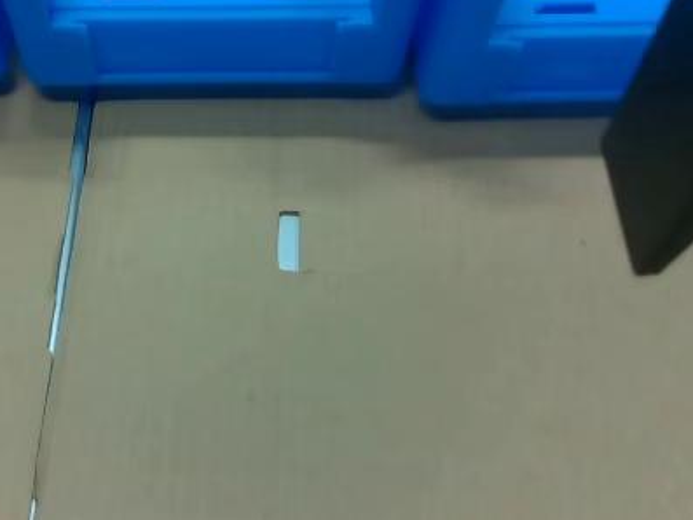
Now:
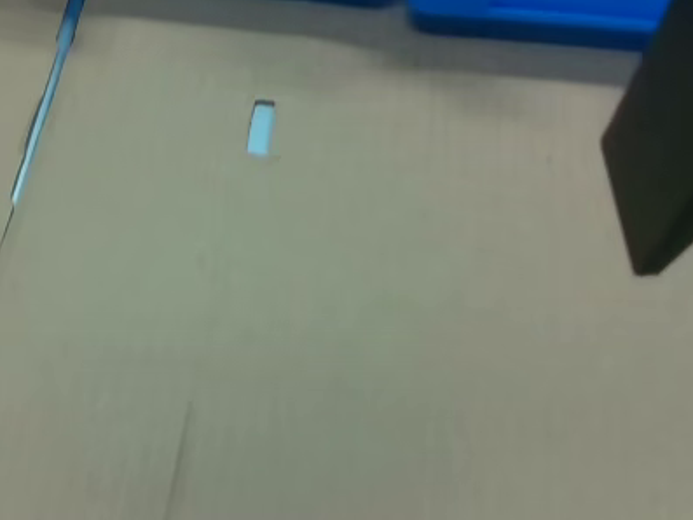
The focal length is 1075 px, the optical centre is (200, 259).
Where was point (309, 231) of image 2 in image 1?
[355, 346]
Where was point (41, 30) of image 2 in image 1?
[51, 160]
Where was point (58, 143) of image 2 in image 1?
[88, 280]
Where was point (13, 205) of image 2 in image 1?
[51, 356]
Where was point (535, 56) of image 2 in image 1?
[551, 133]
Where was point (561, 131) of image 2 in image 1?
[590, 210]
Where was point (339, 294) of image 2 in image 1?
[396, 411]
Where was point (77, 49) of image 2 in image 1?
[91, 177]
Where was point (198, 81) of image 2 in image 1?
[219, 196]
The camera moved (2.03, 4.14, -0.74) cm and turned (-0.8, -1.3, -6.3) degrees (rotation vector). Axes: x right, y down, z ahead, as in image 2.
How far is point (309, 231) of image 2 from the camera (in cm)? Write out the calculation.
Match in image 1: (355, 346)
Lens distortion: small
Without the rotation = (355, 346) rotated by (0.8, 1.3, 6.3) degrees = (370, 349)
Shift in y = 349 - 231 = 118 px
Pixels from centre = 349 - 259 = 90 px
Depth = (focal length * move down - pixels from centre * move ahead) / shift = (1075 * 4.14 - 90 * (-0.74)) / 118 = (4450.5 - (-66.6)) / 118 = 4517.1 / 118 = 38.3 cm
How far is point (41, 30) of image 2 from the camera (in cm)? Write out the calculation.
Match in image 1: (51, 160)
Lens distortion: small
Without the rotation = (51, 160) rotated by (0.8, 1.3, 6.3) degrees = (88, 131)
Shift in y = 131 - 30 = 101 px
Pixels from centre = 131 - 259 = -128 px
Depth = (focal length * move down - pixels from centre * move ahead) / shift = (1075 * 4.14 - (-128) * (-0.74)) / 101 = (4450.5 - 94.72) / 101 = 4355.78 / 101 = 43.1 cm
